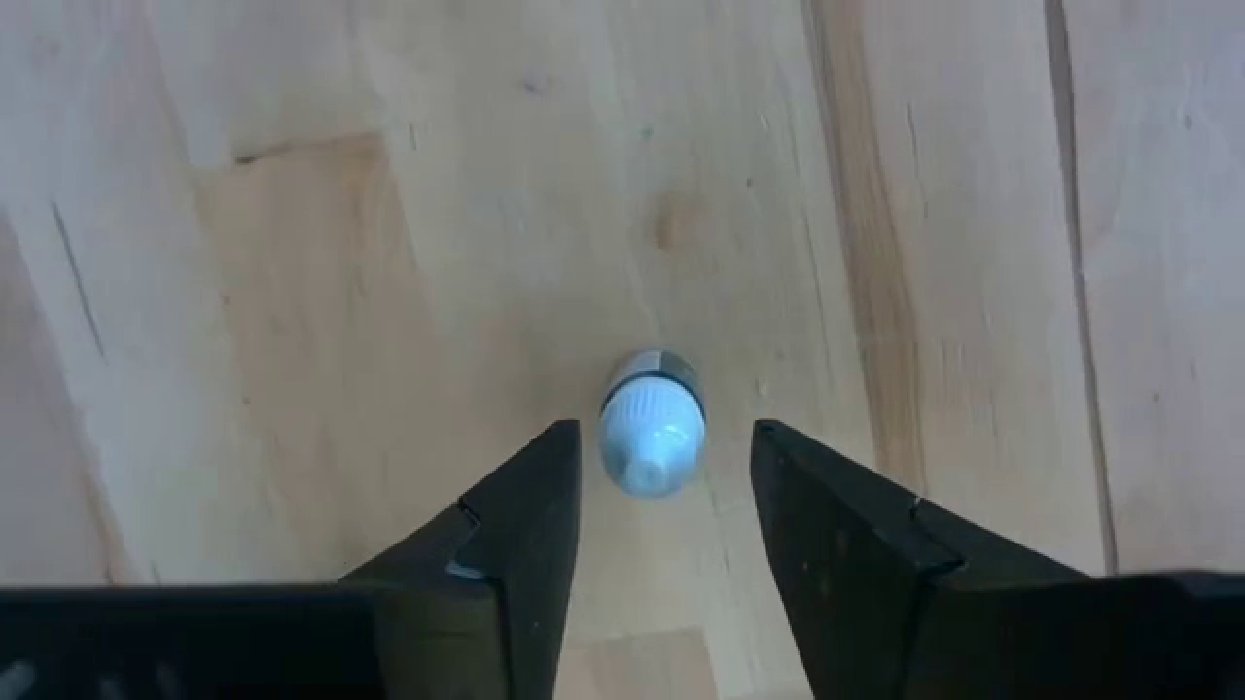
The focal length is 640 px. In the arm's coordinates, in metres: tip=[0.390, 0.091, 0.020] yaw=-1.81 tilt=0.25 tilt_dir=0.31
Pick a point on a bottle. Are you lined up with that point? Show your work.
Bottle: pixel (654, 407)
Going straight down, the gripper lands at: (681, 453)
Gap right in the image ≈ -0.005 m
Gap up in the image ≈ 0.010 m
Image right, in the arm's axes = (cos(yaw), sin(yaw)) = (cos(-1.81), sin(-1.81)) = (-0.237, -0.972)
Image up, in the arm's axes = (-sin(yaw), cos(yaw)) = (0.972, -0.237)
Move = gap right × image right + gap up × image up = -0.005 × (-0.237, -0.972) + 0.010 × (0.972, -0.237) = (0.011, 0.002) m
Target = tip + move = (0.390, 0.091) + (0.011, 0.002) = (0.401, 0.093) m
Distance to move = √(0.011² + 0.002²) = 0.011 m
Lined up (within 0.02 m)? 0.011 < 0.02, so yes
